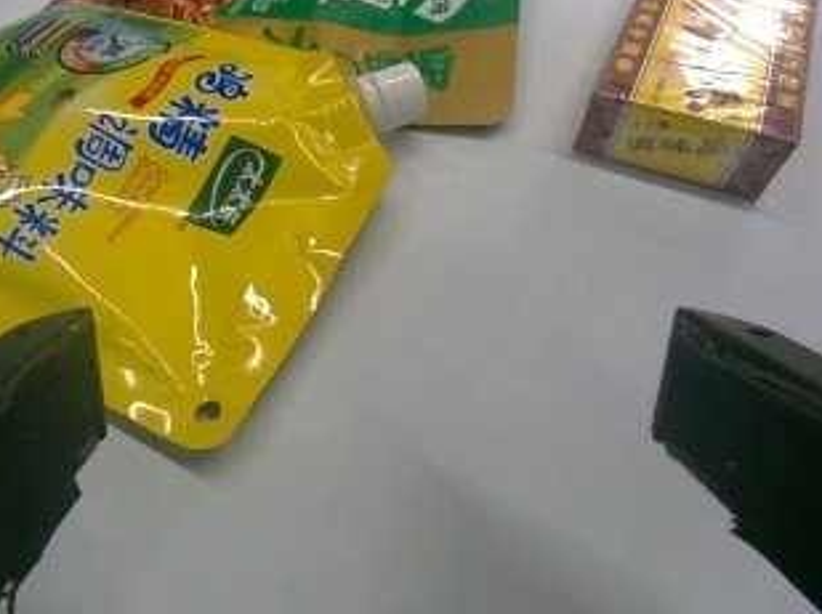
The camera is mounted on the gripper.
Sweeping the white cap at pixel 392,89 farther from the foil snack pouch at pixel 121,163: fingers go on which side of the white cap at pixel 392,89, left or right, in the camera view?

left

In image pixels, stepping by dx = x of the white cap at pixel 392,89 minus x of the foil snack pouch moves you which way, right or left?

right

